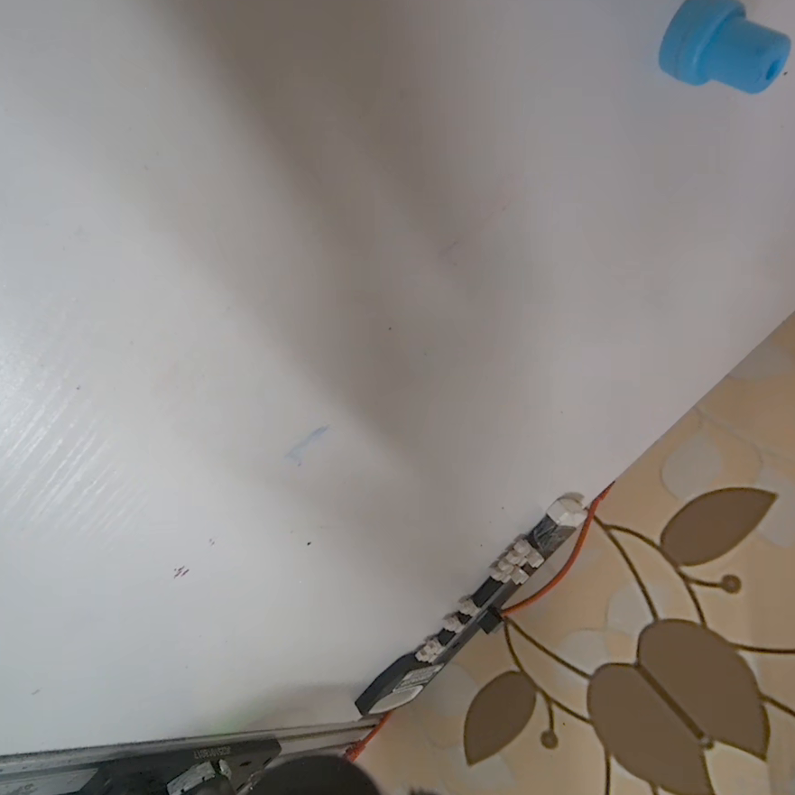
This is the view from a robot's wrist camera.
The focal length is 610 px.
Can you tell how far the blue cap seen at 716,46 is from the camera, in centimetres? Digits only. 22
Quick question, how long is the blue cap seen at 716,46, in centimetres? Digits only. 4
